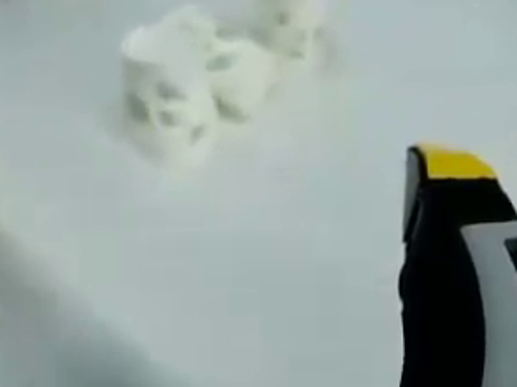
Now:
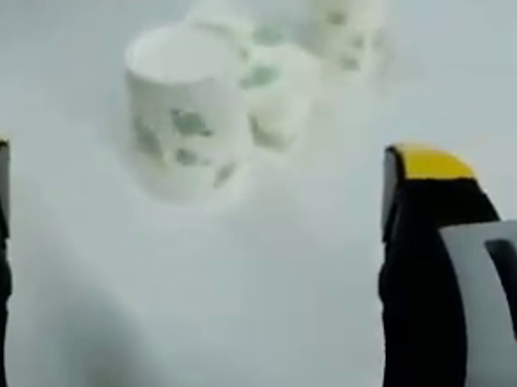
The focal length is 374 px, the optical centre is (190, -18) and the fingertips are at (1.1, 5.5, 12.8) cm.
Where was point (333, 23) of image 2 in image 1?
[280, 23]
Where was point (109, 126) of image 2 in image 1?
[106, 112]
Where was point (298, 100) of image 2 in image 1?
[254, 84]
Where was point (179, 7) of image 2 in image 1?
[156, 16]
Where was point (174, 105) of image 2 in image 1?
[159, 84]
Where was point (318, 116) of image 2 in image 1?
[270, 96]
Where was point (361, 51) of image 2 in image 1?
[304, 45]
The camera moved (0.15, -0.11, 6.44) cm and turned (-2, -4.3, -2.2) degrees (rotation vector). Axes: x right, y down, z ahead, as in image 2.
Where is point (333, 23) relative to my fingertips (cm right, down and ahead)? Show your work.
In image 1: (280, 23)
Lens distortion: too large to triangulate
Estimated depth ≈ 23.6 cm
Right of the camera ≈ 9.6 cm
Down from the camera ≈ 2.8 cm
From the fingertips = (right, down, depth) − fingertips = (9.6, 2.8, 23.6) − (1.1, 5.5, 12.8) = (8.5, -2.7, 10.8) cm
Between the fingers? no
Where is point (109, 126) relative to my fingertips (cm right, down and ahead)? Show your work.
In image 1: (106, 112)
Lens distortion: large, but it mostly cancels out here
With the camera's turn undone = (106, 112) rotated by (2, 4.3, 2.2) degrees = (131, 93)
Disparity in y = 93 − 126 = -33 px
Pixels from centre = 93 − (-18) = 111 px
Depth = (focal length × move down − pixels from centre × move ahead) / disparity = (374 × (-0.11) − 111 × 6.44) / (-33) = (-41.14 − 714.84) / (-33) = -755.98 / (-33) = 22.9 cm
Right of the camera ≈ -5.3 cm
Down from the camera ≈ 9.6 cm
From the fingertips = (right, down, depth) − fingertips = (-5.3, 9.6, 22.9) − (1.1, 5.5, 12.8) = (-6.4, 4.1, 10.1) cm
Between the fingers? no
